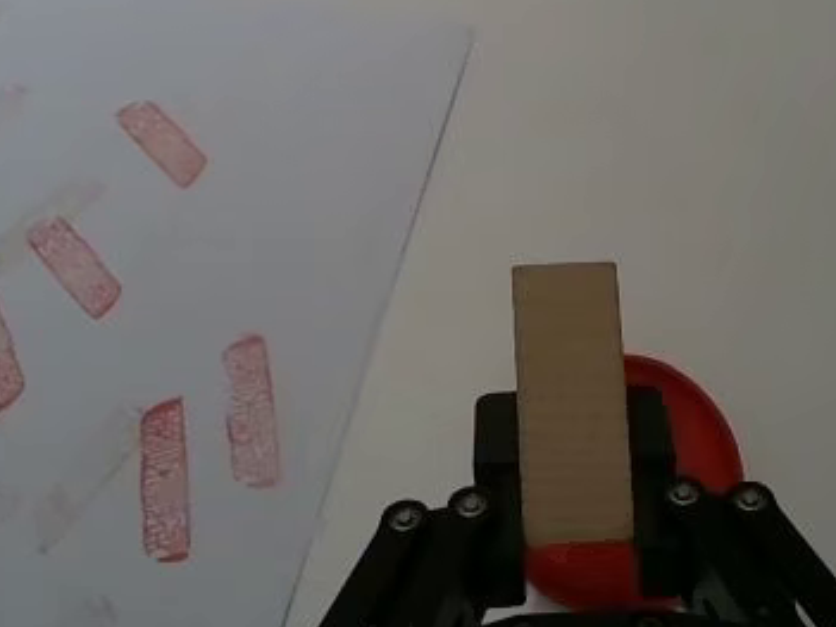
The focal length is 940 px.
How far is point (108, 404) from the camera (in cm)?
26.1
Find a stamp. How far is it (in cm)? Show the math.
Pixel: (253, 416)
Endpoints: (244, 337), (257, 487)
Apparent size = sqrt((257 - 244)^2 + (487 - 337)^2) = 151 px
Real size: about 4.2 cm
Depth = focal length * real size / apparent size = 940 * 4.2 / 151 = 26.1 cm
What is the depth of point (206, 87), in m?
0.310
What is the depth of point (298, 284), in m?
0.275
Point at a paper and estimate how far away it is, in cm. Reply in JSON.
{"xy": [105, 206], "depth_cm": 29.1}
